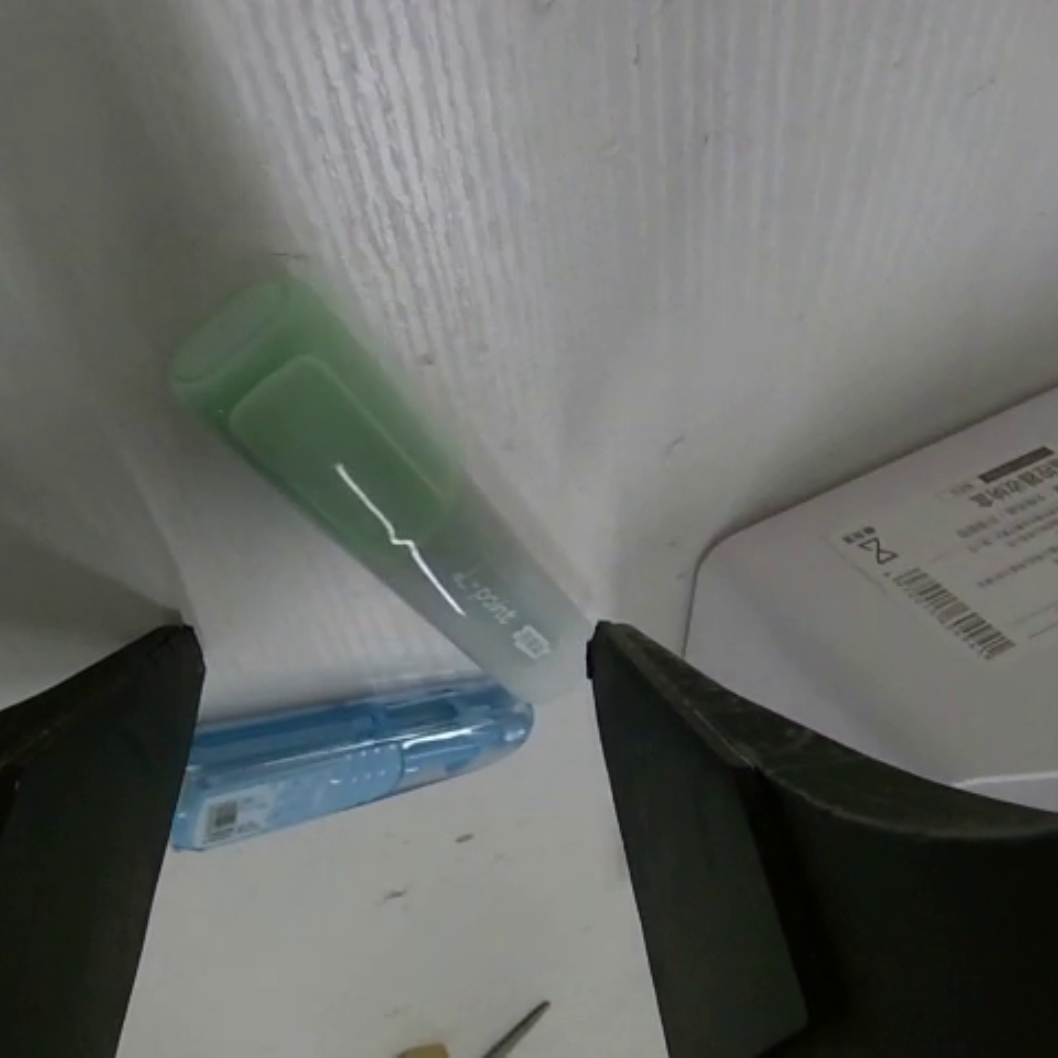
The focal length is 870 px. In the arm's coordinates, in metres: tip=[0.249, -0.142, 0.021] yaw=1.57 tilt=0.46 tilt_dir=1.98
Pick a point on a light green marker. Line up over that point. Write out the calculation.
Light green marker: at (274, 369)
Spot straight below the gripper: (364, 588)
Error right in the picture ≈ -0.014 m
Error up in the picture ≈ 0.054 m
Picture right, in the arm's axes = (cos(yaw), sin(yaw)) = (cos(1.57), sin(1.57)) = (0.001, 1.000)
Picture up, in the arm's axes = (-sin(yaw), cos(yaw)) = (-1.000, 0.001)
Move = error right × picture right + error up × picture up = -0.014 × (0.001, 1.000) + 0.054 × (-1.000, 0.001) = (-0.054, -0.014) m
Target = tip + move = (0.249, -0.142) + (-0.054, -0.014) = (0.195, -0.156) m
Distance to move = √((-0.054)² + (-0.014)²) = 0.056 m
Lined up to begin with (within 0.02 m)? 0.056 ≥ 0.02, so no
